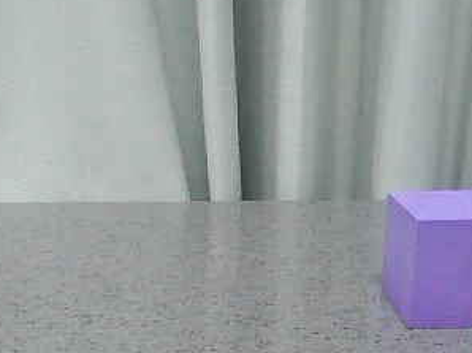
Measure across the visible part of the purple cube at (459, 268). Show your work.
Real size ~ 7.8 cm
Endpoints: (459, 190), (459, 326)
Size in pixels = 326 - 190 = 136 px
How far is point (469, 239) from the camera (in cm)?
39.3
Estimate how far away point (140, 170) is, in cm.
65.4
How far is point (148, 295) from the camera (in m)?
0.458
